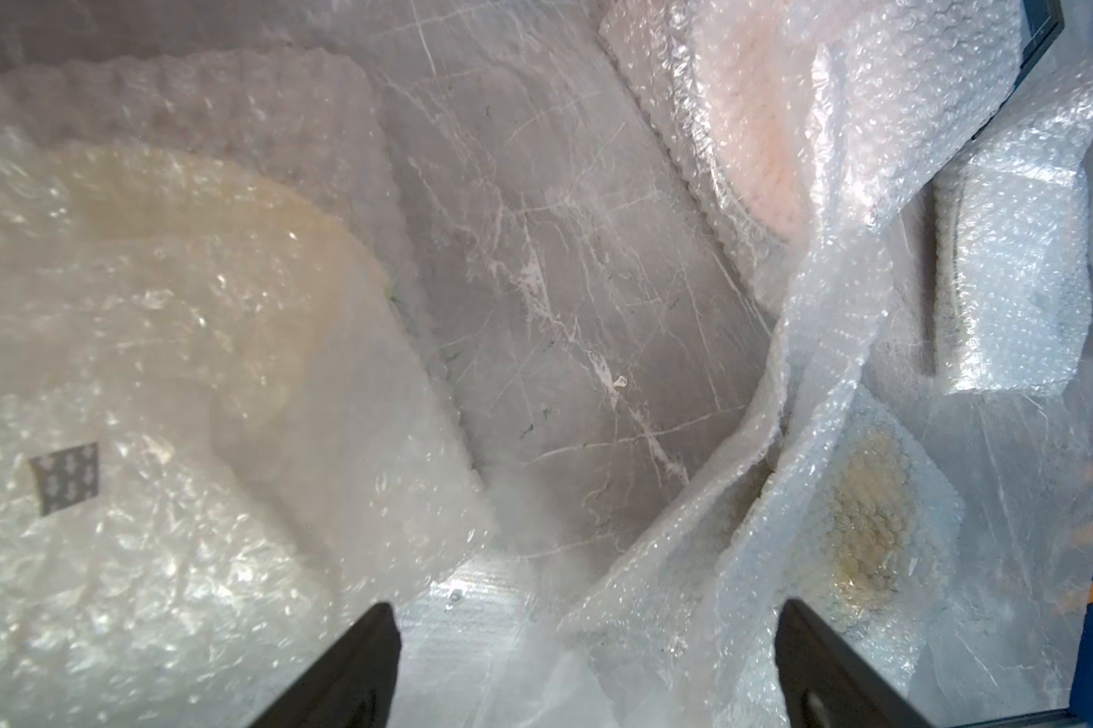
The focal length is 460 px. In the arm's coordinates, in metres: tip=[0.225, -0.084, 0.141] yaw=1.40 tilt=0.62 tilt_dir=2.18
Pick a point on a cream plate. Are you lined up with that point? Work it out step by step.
Cream plate: pixel (186, 265)
Spot straight below the gripper: (464, 474)
Offset right in the picture ≈ -0.082 m
Offset up in the picture ≈ 0.074 m
Picture right, in the arm's axes = (cos(yaw), sin(yaw)) = (cos(1.40), sin(1.40)) = (0.170, 0.985)
Picture up, in the arm's axes = (-sin(yaw), cos(yaw)) = (-0.985, 0.170)
Move = offset right × picture right + offset up × picture up = -0.082 × (0.170, 0.985) + 0.074 × (-0.985, 0.170) = (-0.087, -0.068) m
Target = tip + move = (0.225, -0.084) + (-0.087, -0.068) = (0.138, -0.152) m
Length of the move = √((-0.087)² + (-0.068)²) = 0.110 m
Lined up (within 0.02 m)? 0.110 ≥ 0.02, so no
